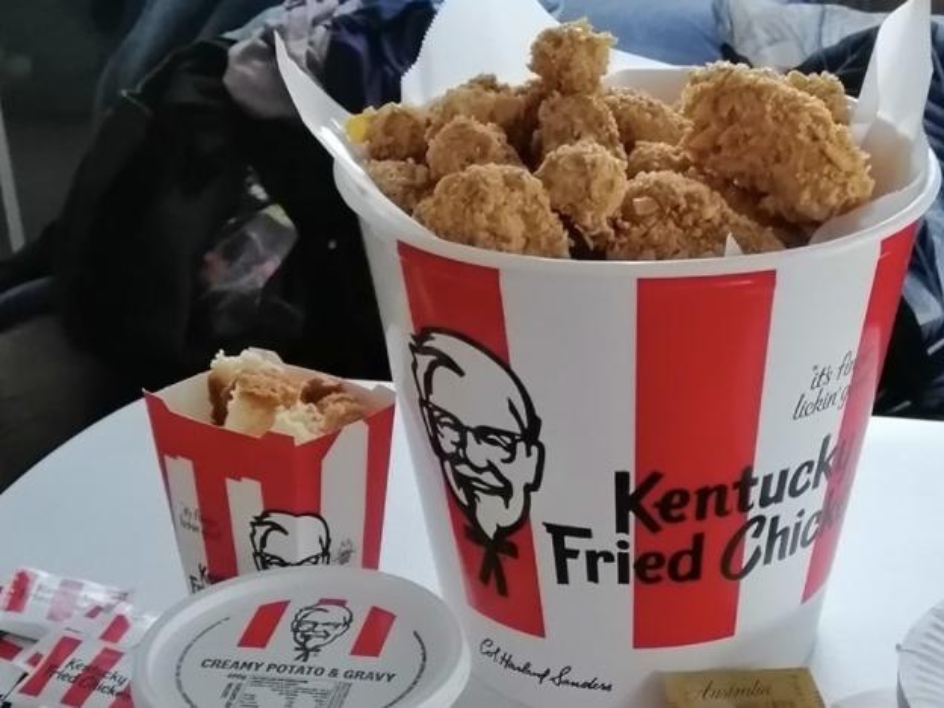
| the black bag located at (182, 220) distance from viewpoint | 1.55 meters |
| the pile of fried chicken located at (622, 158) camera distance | 0.78 meters |
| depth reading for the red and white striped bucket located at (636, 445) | 0.74 meters |
